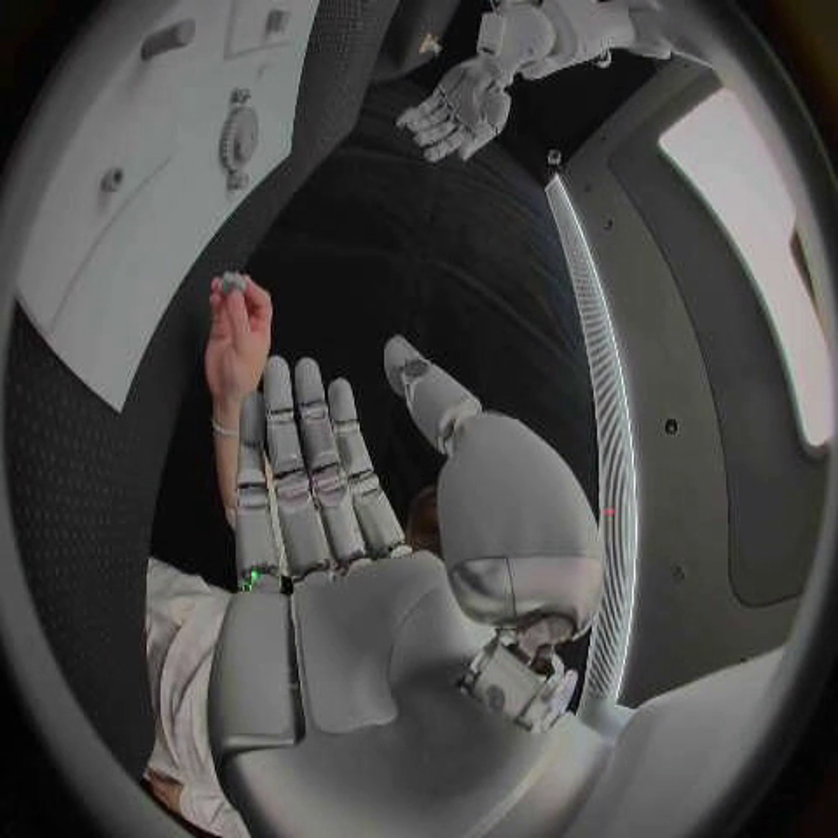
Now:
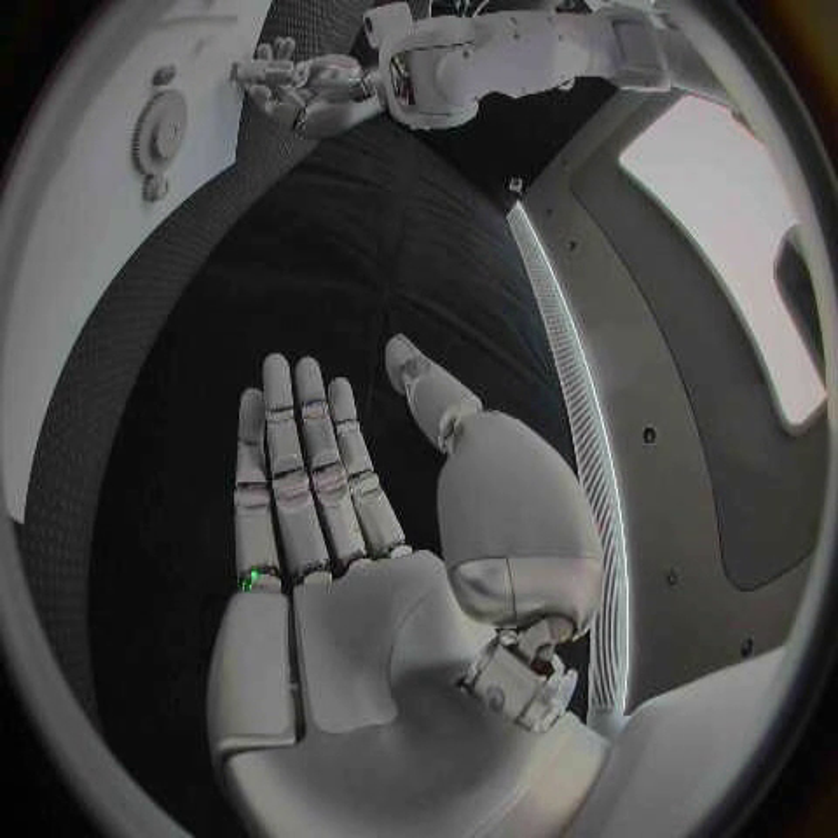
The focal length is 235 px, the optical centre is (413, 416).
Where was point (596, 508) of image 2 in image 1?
[614, 496]
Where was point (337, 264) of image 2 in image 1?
[376, 233]
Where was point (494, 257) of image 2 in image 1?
[530, 231]
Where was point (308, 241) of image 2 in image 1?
[348, 212]
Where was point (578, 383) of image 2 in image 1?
[606, 364]
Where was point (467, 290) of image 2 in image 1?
[499, 262]
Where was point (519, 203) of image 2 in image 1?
[558, 176]
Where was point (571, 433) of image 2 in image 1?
[595, 416]
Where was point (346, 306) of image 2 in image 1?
[384, 272]
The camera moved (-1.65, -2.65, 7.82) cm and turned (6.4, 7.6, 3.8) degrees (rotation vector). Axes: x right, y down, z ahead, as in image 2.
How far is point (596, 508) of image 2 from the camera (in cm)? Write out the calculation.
Same point in image 1: (614, 496)
Lens distortion: too large to triangulate
Depth by eye: about 103.5 cm
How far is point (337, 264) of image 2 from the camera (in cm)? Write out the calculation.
Same point in image 1: (376, 233)
Lens distortion: too large to triangulate
Depth by eye: about 70.0 cm
